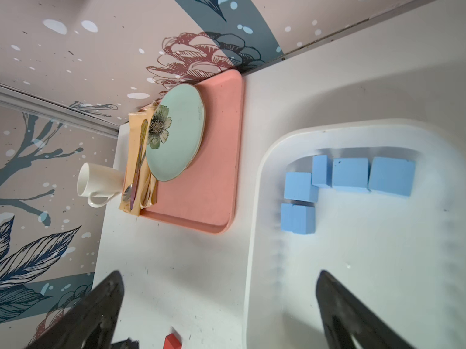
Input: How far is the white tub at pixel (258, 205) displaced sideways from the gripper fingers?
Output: Just about 4.2cm right.
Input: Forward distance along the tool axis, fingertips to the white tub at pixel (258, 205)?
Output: 12.1cm more.
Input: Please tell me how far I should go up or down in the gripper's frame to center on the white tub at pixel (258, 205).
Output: Shift 5.1cm down.
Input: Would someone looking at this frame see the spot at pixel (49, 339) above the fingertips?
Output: No.
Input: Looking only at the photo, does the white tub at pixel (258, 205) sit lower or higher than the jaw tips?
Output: In the photo, the white tub at pixel (258, 205) appears higher than the jaw tips.
